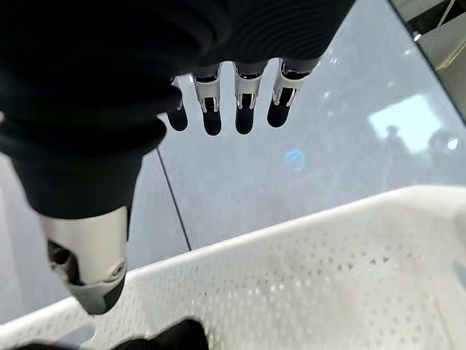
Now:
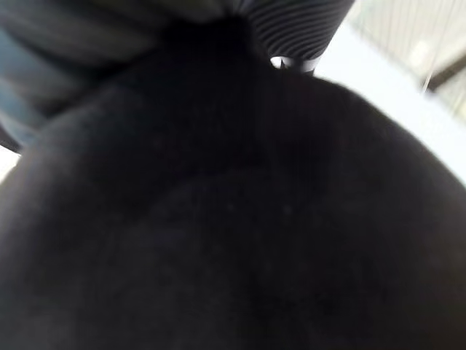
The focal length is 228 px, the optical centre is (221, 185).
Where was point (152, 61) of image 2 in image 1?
out of view
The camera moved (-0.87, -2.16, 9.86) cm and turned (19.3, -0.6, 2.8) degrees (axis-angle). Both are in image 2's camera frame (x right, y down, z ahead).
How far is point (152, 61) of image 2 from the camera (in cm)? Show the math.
Same point in image 1: out of view, so can't triangulate
Estimated depth ≈ 9.2 cm
